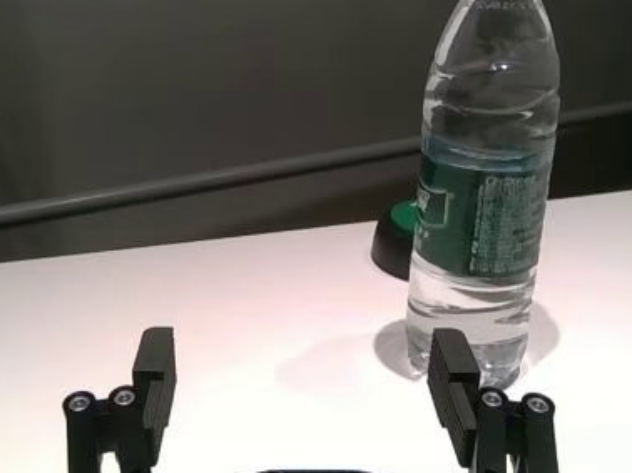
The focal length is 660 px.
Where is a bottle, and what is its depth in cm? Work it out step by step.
Position in the image: (492, 104)
Edges: (422, 144), (550, 160)
Size in pixels = sqrt((550 - 422)^2 + (160 - 144)^2) = 129 px
Actual size: about 5.5 cm
Distance from the camera = focal length * actual size / size in pixels = 660 * 5.5 / 129 = 28.1 cm
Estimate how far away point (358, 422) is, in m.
0.306
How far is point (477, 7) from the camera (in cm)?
28.1
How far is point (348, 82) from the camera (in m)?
1.008
